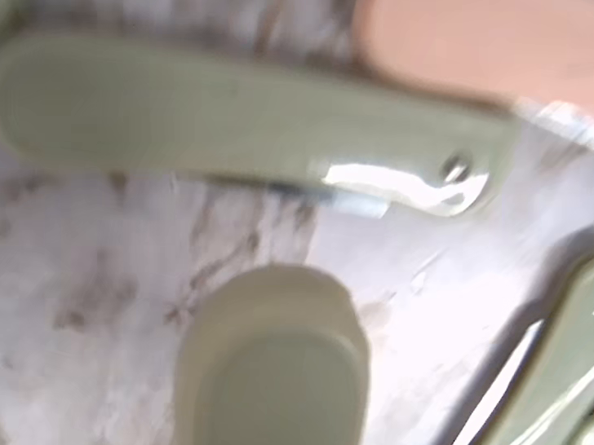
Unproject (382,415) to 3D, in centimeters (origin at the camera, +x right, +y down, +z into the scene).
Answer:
(2.2, 4.7, 13.6)

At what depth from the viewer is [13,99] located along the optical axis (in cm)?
10.4

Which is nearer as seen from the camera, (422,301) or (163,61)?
(163,61)

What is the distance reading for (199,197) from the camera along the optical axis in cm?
11.8

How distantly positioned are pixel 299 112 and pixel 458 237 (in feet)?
0.15

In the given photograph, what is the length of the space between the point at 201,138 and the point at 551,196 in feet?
0.26

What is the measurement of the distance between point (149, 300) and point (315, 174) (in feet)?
0.15

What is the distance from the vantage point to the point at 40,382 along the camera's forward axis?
122 mm

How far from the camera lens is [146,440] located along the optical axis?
12.9cm

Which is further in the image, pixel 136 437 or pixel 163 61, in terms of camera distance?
pixel 136 437

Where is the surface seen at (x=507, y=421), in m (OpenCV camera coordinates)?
(0.051, 0.046, 0.131)

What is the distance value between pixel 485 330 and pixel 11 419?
11.7cm

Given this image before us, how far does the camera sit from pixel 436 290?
130 millimetres

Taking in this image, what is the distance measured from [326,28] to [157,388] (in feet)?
0.27

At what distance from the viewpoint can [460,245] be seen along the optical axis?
5.05 inches

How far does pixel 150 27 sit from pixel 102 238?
0.04m

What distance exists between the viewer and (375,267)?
4.99 inches

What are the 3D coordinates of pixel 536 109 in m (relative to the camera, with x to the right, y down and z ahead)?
(0.047, -0.019, 0.117)

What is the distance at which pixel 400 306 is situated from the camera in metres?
0.13

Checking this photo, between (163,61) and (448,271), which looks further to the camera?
(448,271)

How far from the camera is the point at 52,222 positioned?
11.5cm
